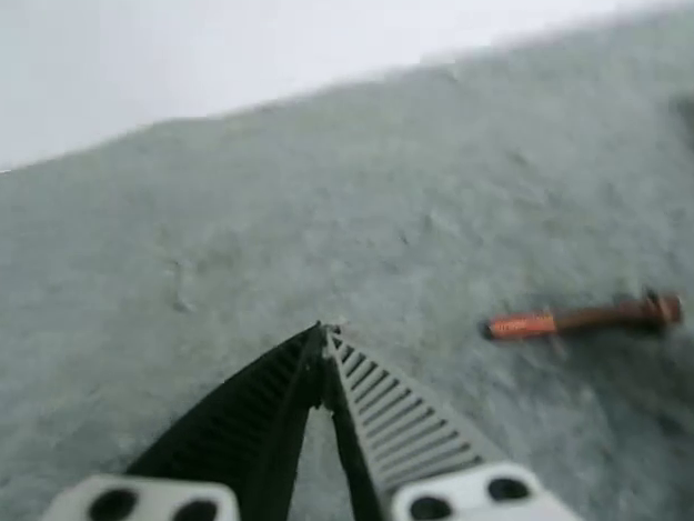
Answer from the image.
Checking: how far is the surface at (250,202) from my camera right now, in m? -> 0.325m
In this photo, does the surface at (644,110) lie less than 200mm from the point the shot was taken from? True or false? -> false
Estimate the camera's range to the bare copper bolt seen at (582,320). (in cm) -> 20.9cm
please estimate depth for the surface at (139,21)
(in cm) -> 36.8cm
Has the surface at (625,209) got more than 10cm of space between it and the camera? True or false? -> true
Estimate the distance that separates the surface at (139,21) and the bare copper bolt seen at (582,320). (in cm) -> 35.7cm
